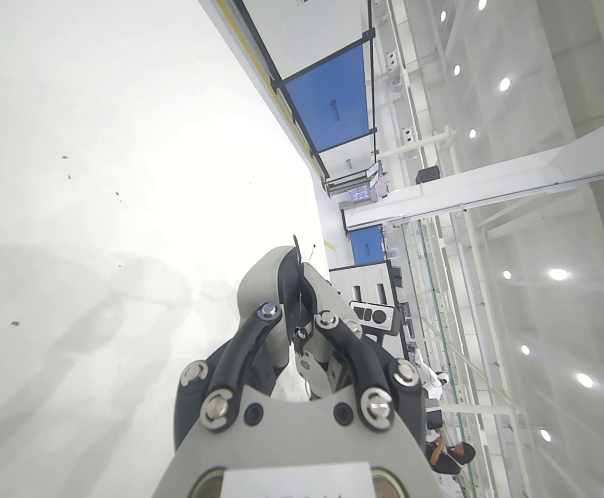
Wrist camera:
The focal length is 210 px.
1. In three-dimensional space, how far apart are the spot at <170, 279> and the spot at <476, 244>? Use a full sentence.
The vector from the spot at <170, 279> to the spot at <476, 244> has a length of 482.8 cm.
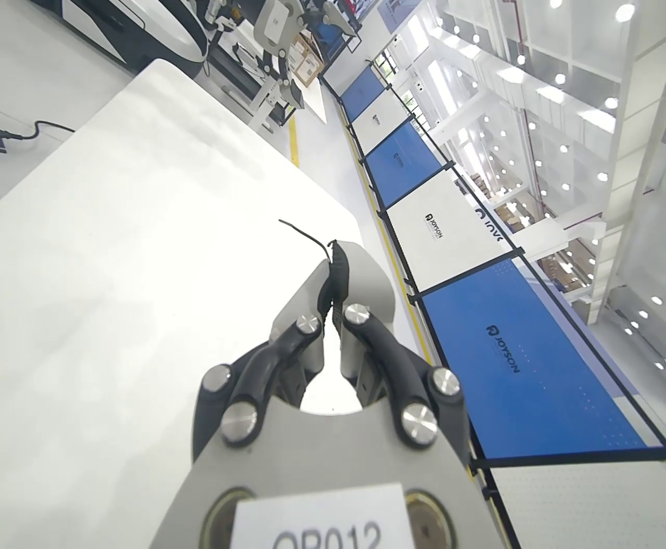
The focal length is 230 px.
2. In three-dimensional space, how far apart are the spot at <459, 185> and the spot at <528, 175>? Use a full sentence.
The vector from the spot at <459, 185> to the spot at <528, 175> has a length of 326.3 cm.
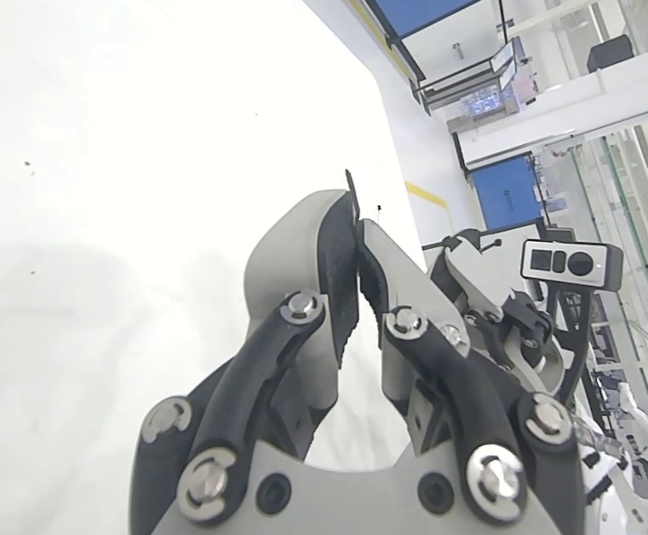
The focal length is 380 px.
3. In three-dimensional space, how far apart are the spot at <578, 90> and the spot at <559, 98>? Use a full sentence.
The vector from the spot at <578, 90> to the spot at <559, 98> has a length of 14.3 cm.
